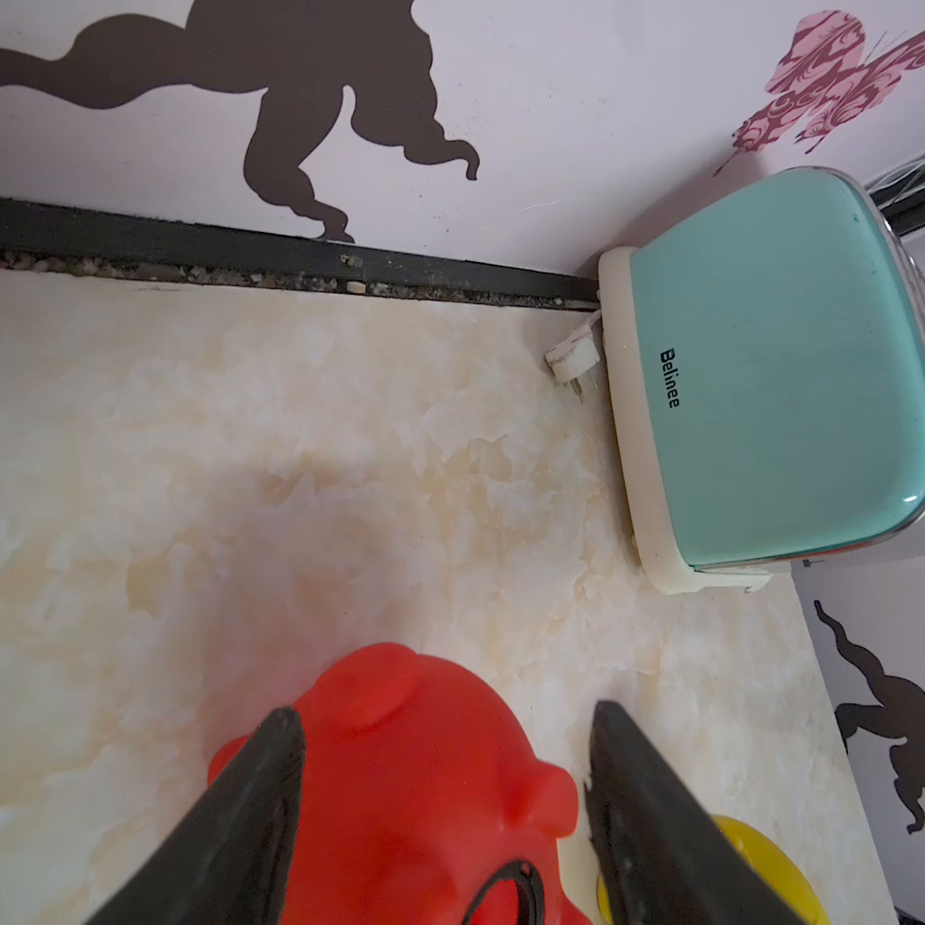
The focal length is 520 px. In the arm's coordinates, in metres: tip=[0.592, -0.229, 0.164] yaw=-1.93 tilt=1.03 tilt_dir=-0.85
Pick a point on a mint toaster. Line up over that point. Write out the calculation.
Mint toaster: pixel (776, 375)
Spot straight below the gripper: (214, 702)
Error right in the image ~ 0.292 m
Error up in the image ~ 0.176 m
Image right, in the arm's axes = (cos(yaw), sin(yaw)) = (cos(-1.93), sin(-1.93)) = (-0.352, -0.936)
Image up, in the arm's axes = (-sin(yaw), cos(yaw)) = (0.936, -0.352)
Move = error right * image right + error up * image up = 0.292 * (-0.352, -0.936) + 0.176 * (0.936, -0.352) = (0.062, -0.335) m
New position = tip + move = (0.592, -0.229) + (0.062, -0.335) = (0.654, -0.564) m
Length of the move = sqrt(0.062**2 + (-0.335)**2) = 0.341 m
Lined up before moving (within 0.02 m)? 0.341 >= 0.02, so no
